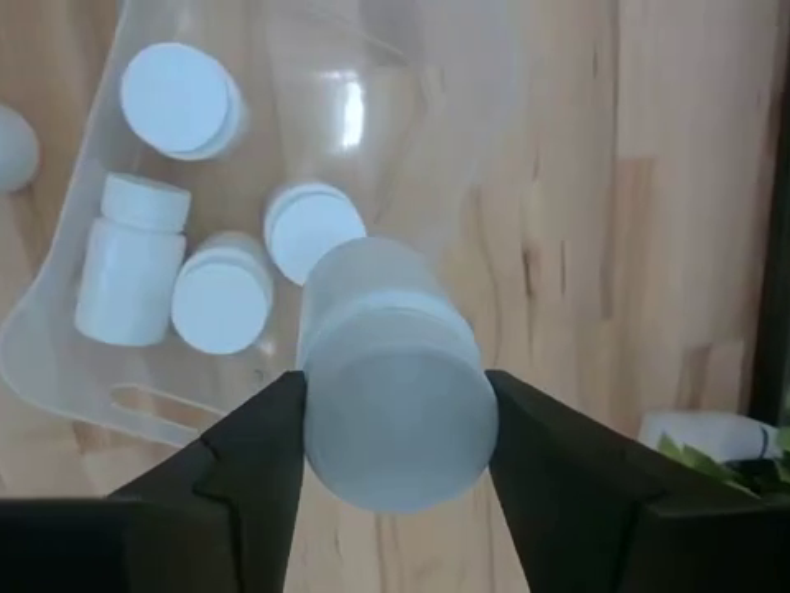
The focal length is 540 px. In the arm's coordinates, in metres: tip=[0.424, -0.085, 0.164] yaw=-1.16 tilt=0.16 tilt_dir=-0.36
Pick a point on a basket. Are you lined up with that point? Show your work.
Basket: at (32, 356)
Spot straight below the gripper: (396, 391)
Gap right in the picture ≈ -0.152 m
Gap up in the picture ≈ -0.048 m (measured in the arm's xy plane; from this camera angle, the point appears above the landing spot)
Picture right, in the arm's axes = (cos(yaw), sin(yaw)) = (cos(-1.16), sin(-1.16)) = (0.399, -0.917)
Picture up, in the arm's axes = (-sin(yaw), cos(yaw)) = (0.917, 0.399)
Move = gap right × picture right + gap up × picture up = -0.152 × (0.399, -0.917) + (-0.048) × (0.917, 0.399) = (-0.105, 0.120) m
Goal = tip + move = (0.424, -0.085) + (-0.105, 0.120) = (0.319, 0.035) m
Distance to move = √((-0.105)² + 0.120²) = 0.159 m
Lined up (within 0.02 m)? 0.159 ≥ 0.02, so no
